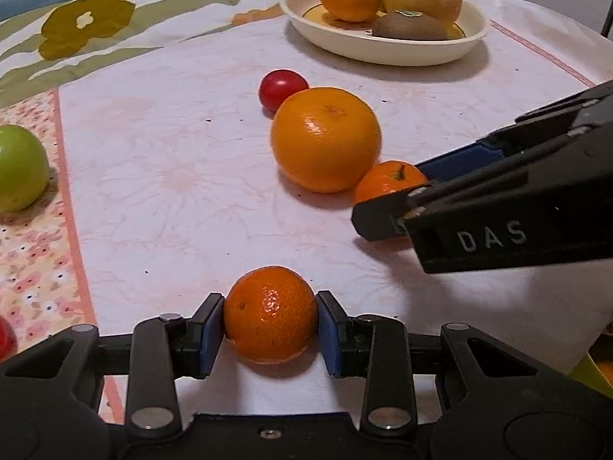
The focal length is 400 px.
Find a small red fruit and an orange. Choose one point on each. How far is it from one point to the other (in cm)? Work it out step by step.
Small red fruit: at (281, 83), depth ≈ 25.3 cm
Orange: at (326, 137), depth ≈ 18.9 cm
Gap in the image plane ≈ 5.1 cm
Depth gap = 25.3 - 18.9 = 6.4 cm
Distance = sqrt(gap in the image plane^2 + depth gap^2) = sqrt(5.1^2 + 6.4^2) = 8.2 cm
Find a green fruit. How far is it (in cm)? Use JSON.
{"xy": [9, 159], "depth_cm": 20.0}
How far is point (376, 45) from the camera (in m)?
0.271
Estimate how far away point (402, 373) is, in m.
0.077
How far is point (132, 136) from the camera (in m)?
0.266
